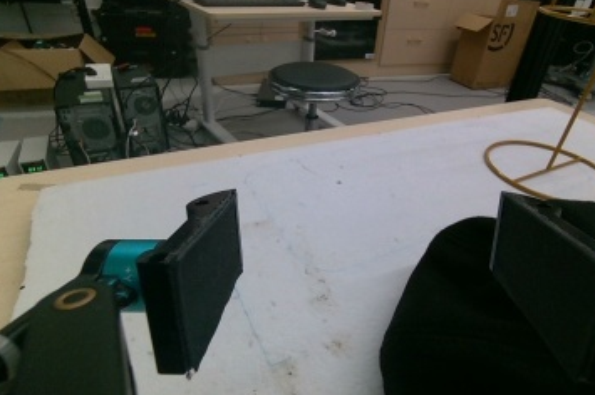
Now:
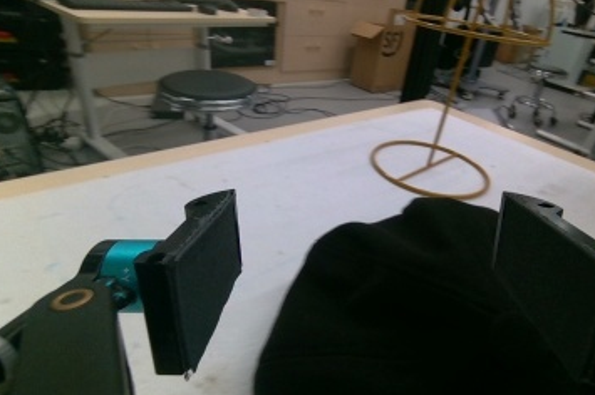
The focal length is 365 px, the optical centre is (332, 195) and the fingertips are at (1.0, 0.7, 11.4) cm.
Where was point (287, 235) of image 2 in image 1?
[402, 223]
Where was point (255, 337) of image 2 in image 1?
[376, 313]
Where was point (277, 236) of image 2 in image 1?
[392, 224]
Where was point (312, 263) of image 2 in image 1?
[435, 251]
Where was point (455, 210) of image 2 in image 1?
out of view
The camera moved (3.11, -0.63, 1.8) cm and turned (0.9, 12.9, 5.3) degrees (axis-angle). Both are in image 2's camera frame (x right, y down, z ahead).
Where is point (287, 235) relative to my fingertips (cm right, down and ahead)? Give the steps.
Match in image 1: (402, 223)
Lens distortion: small
Corrected for the turn = (402, 223) rotated by (-0.9, -12.9, -5.3) degrees = (322, 226)
Disparity in x = 322 - 287 = 35 px
Pixels from centre = 322 - 332 = -10 px
Depth = (focal length * move right - pixels from centre * move ahead) / disparity = (365 * 3.11 - (-10) * 1.8) / 35 = (1135.15 - (-18)) / 35 = 1153.15 / 35 = 32.9 cm
Right of the camera = (x - centre x) * depth / focal length = (287 - 332) * 32.9 / 365 = -4.1 cm
Down from the camera = (y - centre y) * depth / focal length = (235 - 195) * 32.9 / 365 = 3.6 cm
From the fingertips = (right, down, depth) - fingertips = (-4.1, 3.6, 32.9) - (1.0, 0.7, 11.4) = (-5.1, 2.9, 21.5) cm
If I closed now, would that point be between the fingertips? no
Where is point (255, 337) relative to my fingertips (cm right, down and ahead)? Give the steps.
Match in image 1: (376, 313)
Lens distortion: small
Corrected for the turn = (376, 313) rotated by (-0.9, -12.9, -5.3) degrees = (305, 318)
Disparity in x = 305 - 255 = 50 px
Pixels from centre = 305 - 332 = -27 px
Depth = (focal length * move right - pixels from centre * move ahead) / disparity = (365 * 3.11 - (-27) * 1.8) / 50 = (1135.15 - (-48.6)) / 50 = 1183.75 / 50 = 23.7 cm
Right of the camera = (x - centre x) * depth / focal length = (255 - 332) * 23.7 / 365 = -5.0 cm
Down from the camera = (y - centre y) * depth / focal length = (337 - 195) * 23.7 / 365 = 9.2 cm
From the fingertips = (right, down, depth) - fingertips = (-5.0, 9.2, 23.7) - (1.0, 0.7, 11.4) = (-6.0, 8.5, 12.3) cm
If I closed now, would that point be between the fingertips? no
